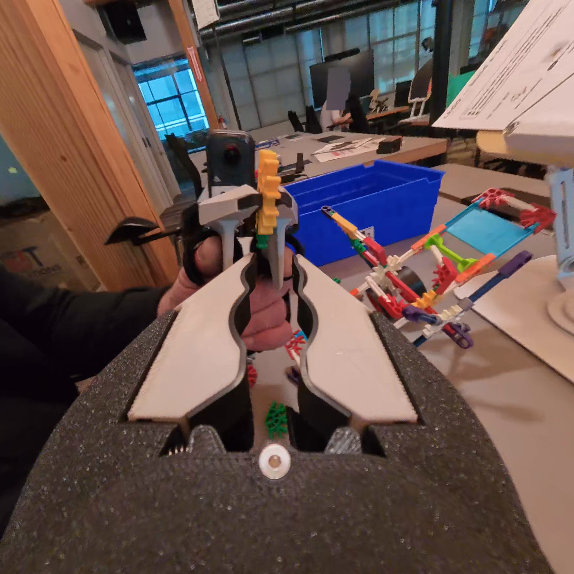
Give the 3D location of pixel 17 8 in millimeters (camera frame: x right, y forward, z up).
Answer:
(-476, 465, 493)

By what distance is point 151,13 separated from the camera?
4.474 metres

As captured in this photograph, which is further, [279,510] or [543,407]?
[543,407]

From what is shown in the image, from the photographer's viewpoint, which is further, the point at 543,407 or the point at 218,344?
the point at 543,407

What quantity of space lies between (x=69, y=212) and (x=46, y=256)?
239.2 cm

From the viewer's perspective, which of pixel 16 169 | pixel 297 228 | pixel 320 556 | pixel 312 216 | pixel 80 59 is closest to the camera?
pixel 320 556

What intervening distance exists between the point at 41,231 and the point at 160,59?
173.87 inches

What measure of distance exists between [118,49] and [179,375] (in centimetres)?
638.2

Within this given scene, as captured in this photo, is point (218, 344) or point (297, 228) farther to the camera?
point (297, 228)

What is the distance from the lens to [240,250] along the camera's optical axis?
0.650ft

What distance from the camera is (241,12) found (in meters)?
4.441

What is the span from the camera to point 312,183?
1.965 feet

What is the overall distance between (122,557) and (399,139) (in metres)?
0.959

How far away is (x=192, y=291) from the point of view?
0.747 feet

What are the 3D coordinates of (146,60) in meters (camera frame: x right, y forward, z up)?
(-2.506, 4.773, 4.031)

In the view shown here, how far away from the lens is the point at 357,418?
0.064 m

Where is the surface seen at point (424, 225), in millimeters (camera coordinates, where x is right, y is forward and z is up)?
(239, 486, 108)

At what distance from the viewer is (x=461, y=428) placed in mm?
62

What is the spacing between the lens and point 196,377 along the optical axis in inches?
2.79

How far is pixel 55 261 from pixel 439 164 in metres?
3.007

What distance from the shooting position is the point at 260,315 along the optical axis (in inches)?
8.64

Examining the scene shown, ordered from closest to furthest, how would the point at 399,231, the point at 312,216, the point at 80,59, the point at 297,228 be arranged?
the point at 297,228, the point at 312,216, the point at 399,231, the point at 80,59

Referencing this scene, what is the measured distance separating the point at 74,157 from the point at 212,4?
2.405 meters
